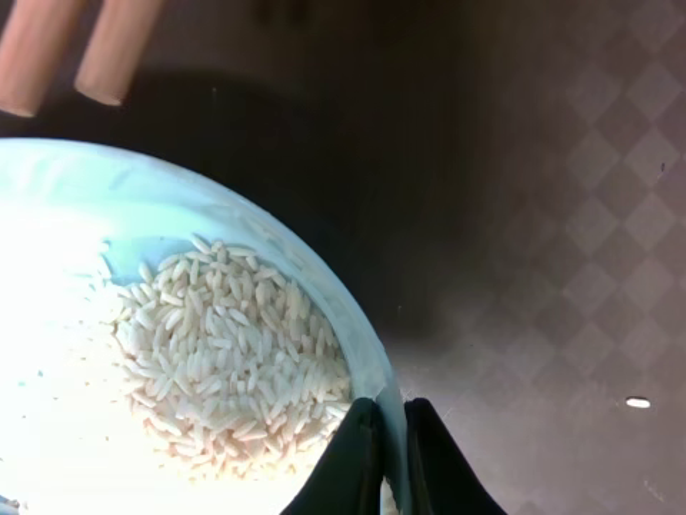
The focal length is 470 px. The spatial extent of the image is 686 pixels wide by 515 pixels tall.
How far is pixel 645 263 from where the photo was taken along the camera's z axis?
0.397 feet

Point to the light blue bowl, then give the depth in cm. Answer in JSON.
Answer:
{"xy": [55, 315], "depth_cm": 11.1}

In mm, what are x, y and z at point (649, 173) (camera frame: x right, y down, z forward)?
(83, -23, 118)

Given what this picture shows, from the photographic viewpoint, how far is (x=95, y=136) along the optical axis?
11.5 centimetres

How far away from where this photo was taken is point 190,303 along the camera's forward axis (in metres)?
0.108

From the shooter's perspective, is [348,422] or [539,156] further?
[539,156]

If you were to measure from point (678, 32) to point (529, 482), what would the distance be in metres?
0.130

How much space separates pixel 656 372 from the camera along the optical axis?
0.412 feet

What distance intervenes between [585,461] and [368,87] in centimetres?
12.1

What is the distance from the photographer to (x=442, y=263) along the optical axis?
4.74 inches

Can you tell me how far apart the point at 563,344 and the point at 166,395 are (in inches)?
4.05

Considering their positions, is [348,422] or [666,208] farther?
[666,208]

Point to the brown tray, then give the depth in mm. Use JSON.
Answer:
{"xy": [612, 215], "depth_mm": 119}

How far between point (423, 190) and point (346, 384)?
0.051 m

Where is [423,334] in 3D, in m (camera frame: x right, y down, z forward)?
(0.022, 0.020, 0.123)

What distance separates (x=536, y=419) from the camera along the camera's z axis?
12.7cm

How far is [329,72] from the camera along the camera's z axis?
114 millimetres

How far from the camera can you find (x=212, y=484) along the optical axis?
110 mm
